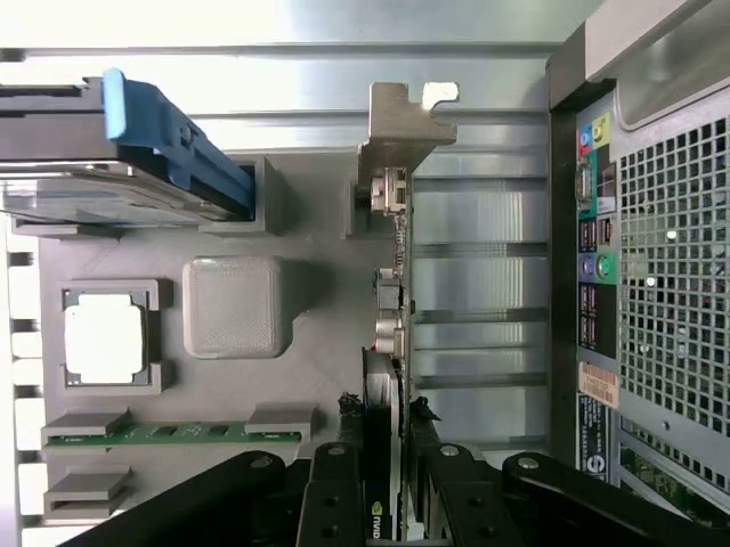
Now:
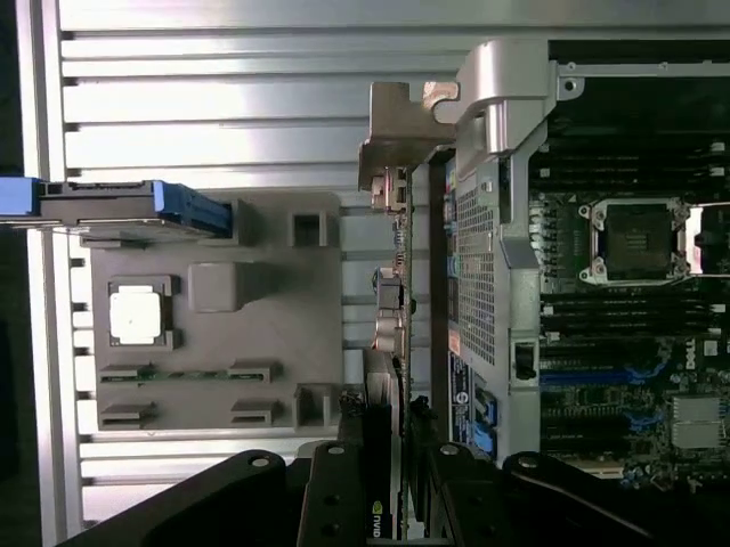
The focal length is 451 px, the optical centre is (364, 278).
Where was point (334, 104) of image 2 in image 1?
[405, 25]
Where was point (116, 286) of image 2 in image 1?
[76, 295]
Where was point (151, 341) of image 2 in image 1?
[128, 378]
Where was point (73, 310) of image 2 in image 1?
[13, 330]
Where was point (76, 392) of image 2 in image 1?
[18, 452]
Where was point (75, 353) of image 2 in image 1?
[17, 395]
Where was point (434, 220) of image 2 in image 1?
[556, 199]
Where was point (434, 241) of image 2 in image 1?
[556, 229]
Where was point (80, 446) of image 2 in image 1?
[23, 531]
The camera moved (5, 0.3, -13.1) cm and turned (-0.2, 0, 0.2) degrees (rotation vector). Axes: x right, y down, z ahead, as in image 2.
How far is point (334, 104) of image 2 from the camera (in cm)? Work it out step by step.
Match in image 1: (405, 25)
Lens distortion: small
With the camera's turn undone = (405, 25) rotated by (0.2, 0, -0.2) degrees = (404, 23)
Parallax in y = 23 - 104 = -81 px
Pixels from centre = 23 - 278 = -255 px
Depth = (focal length * move down - pixels from centre * move ahead) / parallax = (451 * 0.3 - (-255) * (-13.1)) / (-81) = (135.3 - 3340.5) / (-81) = -3205.2 / (-81) = 39.6 cm
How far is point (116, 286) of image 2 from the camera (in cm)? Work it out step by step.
Match in image 1: (76, 295)
Lens distortion: small
With the camera's turn undone = (76, 295) rotated by (0.2, 0, -0.2) degrees = (76, 294)
Parallax in x = 76 - 116 = -40 px
Pixels from centre = 76 - 364 = -288 px
Depth = (focal length * move right - pixels from centre * move ahead) / parallax = (451 * 5 - (-288) * (-13.1)) / (-40) = (2255 - 3772.8) / (-40) = -1517.8 / (-40) = 37.9 cm
